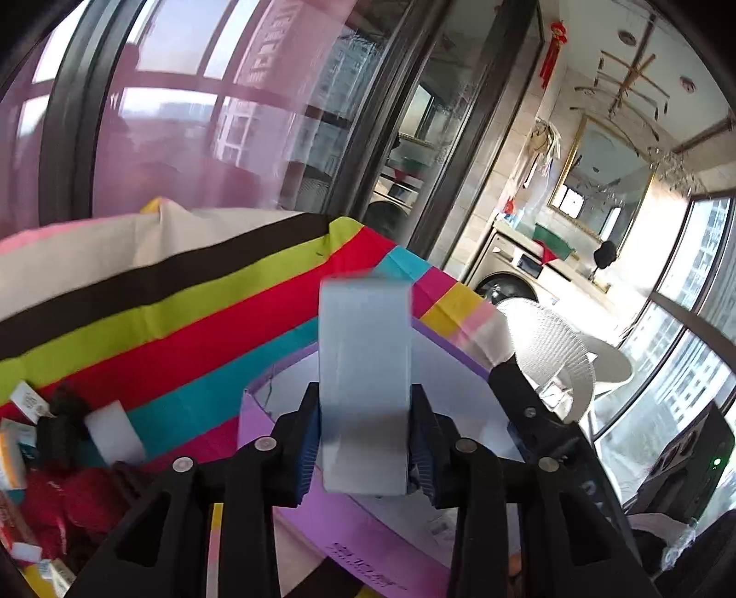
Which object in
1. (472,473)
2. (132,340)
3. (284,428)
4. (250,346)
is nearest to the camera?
(472,473)

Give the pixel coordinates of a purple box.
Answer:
(337,530)

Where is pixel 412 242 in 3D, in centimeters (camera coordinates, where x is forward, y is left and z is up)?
(109.7, -19.5, 29.7)

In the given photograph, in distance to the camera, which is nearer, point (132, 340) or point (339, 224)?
point (132, 340)

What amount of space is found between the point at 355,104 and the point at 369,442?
0.574 meters

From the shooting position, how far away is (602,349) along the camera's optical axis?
1.304 meters

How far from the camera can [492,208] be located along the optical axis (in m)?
1.324

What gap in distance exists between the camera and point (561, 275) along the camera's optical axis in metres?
1.381

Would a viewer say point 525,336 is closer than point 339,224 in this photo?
No

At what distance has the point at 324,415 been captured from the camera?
3.95 inches

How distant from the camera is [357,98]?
17.10 inches

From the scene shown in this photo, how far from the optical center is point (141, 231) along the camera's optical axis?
207mm

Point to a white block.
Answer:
[113, 433]

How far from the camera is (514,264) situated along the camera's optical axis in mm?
1467

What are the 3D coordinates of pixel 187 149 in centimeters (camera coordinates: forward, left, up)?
(26.9, 22.9, 21.7)

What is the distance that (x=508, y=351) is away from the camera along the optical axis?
331 mm

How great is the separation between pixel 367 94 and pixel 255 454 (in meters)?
0.594

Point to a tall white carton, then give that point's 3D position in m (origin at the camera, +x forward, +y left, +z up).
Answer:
(365,391), at (0.099, 0.000, -0.027)

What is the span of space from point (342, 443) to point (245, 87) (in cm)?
43.9

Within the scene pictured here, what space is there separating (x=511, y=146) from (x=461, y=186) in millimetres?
602

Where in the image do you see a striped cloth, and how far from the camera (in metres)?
[193, 322], 0.277 metres
